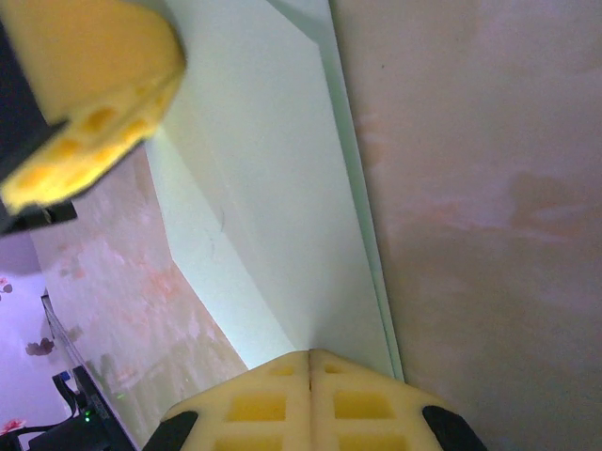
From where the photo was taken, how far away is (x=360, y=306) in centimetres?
7.9

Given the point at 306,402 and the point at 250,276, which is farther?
the point at 250,276

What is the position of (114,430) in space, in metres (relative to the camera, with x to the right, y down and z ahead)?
(-0.187, 0.203, 0.358)

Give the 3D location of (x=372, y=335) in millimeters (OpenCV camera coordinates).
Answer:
(15, 24, 79)

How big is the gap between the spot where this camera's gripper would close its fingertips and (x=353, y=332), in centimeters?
1.9

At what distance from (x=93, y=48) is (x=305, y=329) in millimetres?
85

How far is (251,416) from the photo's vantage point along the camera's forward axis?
7.3cm

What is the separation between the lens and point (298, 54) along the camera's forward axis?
0.073 meters

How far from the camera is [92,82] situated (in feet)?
0.276

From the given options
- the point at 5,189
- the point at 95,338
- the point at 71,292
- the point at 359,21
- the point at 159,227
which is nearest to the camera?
the point at 359,21

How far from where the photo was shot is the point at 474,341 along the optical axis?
0.062 metres

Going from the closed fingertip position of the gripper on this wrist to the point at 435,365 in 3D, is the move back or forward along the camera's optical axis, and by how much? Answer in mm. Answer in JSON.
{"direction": "back", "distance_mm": 24}

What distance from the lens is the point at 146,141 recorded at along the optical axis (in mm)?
137

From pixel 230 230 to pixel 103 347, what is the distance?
268 millimetres

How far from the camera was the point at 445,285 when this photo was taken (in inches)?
2.49

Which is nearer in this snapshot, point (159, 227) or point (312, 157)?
point (312, 157)

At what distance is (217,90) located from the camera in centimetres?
9.5

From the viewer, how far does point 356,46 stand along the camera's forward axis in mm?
64

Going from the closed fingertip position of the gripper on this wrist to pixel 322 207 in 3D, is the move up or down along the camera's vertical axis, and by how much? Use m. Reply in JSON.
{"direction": "up", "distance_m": 0.041}

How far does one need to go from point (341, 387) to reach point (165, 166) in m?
0.098

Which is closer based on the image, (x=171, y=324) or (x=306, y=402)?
(x=306, y=402)

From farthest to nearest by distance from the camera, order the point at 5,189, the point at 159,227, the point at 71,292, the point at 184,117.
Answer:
the point at 71,292 → the point at 159,227 → the point at 184,117 → the point at 5,189

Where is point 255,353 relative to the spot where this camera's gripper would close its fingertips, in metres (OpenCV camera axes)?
(-0.017, 0.005, 0.025)

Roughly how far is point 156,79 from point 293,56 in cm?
4.3

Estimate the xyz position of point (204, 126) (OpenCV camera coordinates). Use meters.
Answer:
(-0.028, -0.029, 0.104)

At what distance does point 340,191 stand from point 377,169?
0.034 ft

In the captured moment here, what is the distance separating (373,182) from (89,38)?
0.244 ft
